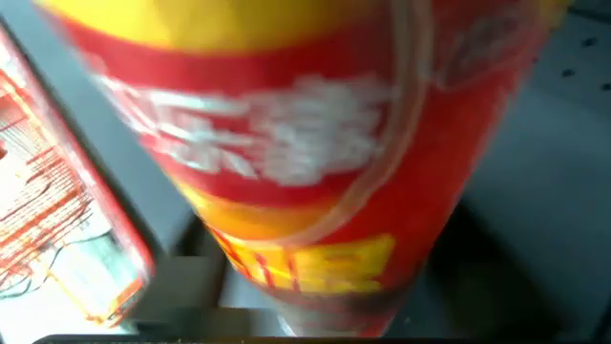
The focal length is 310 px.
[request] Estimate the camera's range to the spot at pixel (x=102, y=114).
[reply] about 32.3 centimetres
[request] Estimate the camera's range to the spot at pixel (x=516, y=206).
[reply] about 20.3 centimetres
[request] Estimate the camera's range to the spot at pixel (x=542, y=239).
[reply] about 18.9 centimetres
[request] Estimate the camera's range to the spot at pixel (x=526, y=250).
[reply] about 18.6 centimetres
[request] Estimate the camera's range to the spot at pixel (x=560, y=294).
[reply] about 17.2 centimetres
